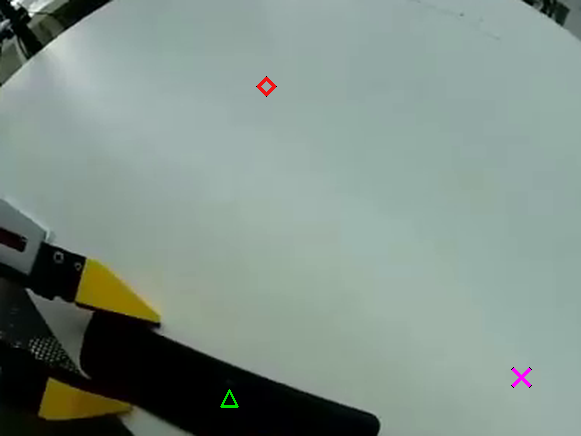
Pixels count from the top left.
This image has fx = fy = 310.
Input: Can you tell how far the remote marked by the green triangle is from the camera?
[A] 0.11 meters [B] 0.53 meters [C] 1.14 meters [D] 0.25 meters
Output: [A] 0.11 meters
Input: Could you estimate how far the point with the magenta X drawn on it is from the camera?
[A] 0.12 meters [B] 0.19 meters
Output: [A] 0.12 meters
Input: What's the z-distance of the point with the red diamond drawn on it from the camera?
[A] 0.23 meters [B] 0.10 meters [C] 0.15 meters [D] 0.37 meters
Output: [A] 0.23 meters
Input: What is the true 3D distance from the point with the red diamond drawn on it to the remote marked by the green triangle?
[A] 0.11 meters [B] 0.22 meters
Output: [B] 0.22 meters
